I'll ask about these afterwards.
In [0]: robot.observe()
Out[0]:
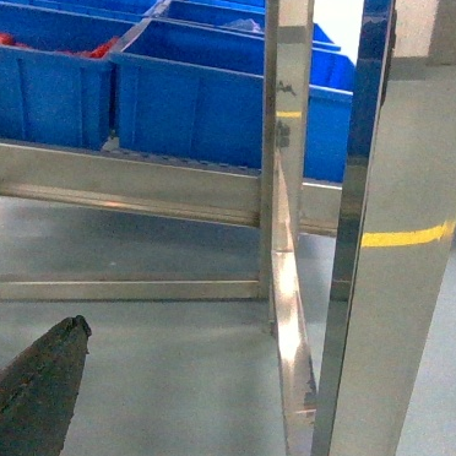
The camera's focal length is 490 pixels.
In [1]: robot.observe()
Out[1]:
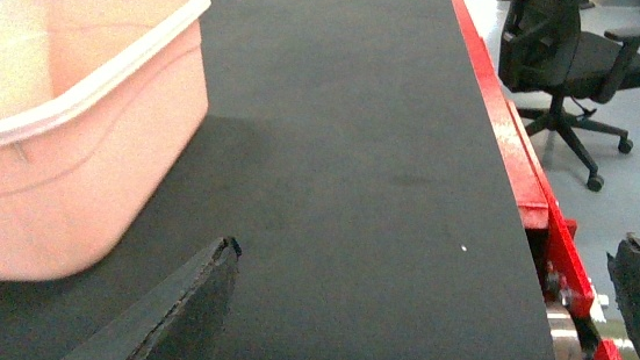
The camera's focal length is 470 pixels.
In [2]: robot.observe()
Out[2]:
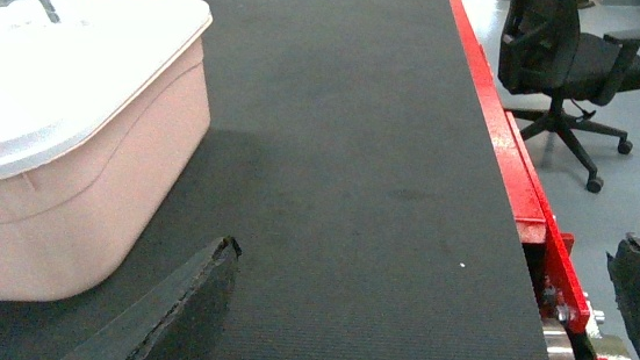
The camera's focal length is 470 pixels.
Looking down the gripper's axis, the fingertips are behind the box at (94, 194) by 18.2cm.
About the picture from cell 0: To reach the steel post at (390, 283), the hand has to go right.
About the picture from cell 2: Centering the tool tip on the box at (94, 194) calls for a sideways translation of 20.9cm to the left.
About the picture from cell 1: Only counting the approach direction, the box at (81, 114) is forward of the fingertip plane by 18.9cm.
